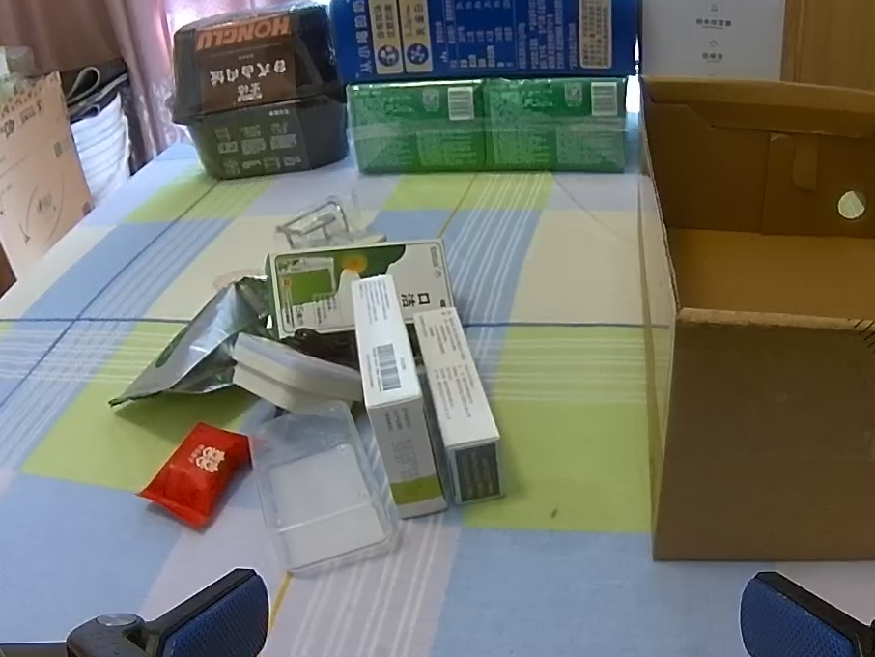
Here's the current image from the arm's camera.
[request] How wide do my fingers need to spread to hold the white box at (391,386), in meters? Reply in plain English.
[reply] The estimated width of the white box at (391,386) is 0.025 metres.
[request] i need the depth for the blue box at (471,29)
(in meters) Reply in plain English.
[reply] The distance between the lens and the blue box at (471,29) is 0.585 metres.
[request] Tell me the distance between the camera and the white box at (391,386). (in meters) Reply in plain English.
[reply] The photo places the white box at (391,386) at a depth of 0.316 metres.
